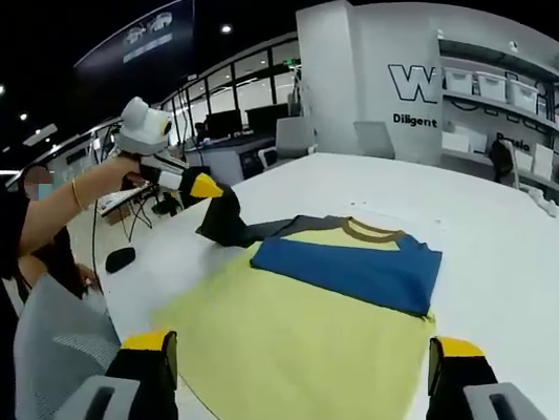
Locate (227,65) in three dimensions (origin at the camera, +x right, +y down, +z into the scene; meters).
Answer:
(-1.146, -3.054, 3.847)

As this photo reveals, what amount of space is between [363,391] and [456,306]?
187 mm

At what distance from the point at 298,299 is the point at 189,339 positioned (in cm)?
16.8

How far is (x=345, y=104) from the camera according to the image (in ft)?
7.450

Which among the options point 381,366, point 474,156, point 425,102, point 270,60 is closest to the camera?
point 381,366

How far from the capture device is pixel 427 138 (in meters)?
2.037

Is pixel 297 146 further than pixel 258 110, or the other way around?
pixel 258 110

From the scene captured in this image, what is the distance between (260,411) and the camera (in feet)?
0.503

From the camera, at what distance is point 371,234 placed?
0.415 m

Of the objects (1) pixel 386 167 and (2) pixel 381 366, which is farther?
(1) pixel 386 167

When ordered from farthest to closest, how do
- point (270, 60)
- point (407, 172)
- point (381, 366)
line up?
point (270, 60) > point (407, 172) > point (381, 366)

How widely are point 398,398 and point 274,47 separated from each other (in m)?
4.284

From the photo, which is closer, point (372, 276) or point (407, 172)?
point (372, 276)

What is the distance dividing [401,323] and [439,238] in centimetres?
24.4

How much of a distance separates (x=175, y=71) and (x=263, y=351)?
5677 mm

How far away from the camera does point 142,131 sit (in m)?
0.242

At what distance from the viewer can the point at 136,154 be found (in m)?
0.255

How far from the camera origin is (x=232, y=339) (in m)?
0.245

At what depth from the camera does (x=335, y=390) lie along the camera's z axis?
165 millimetres

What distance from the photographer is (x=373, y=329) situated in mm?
226

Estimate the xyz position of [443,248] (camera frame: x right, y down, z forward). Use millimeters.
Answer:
(315, 65, 339)

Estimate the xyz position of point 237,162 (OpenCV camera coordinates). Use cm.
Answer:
(-43.9, -50.3, 225.5)

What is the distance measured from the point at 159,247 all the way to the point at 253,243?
0.852 ft
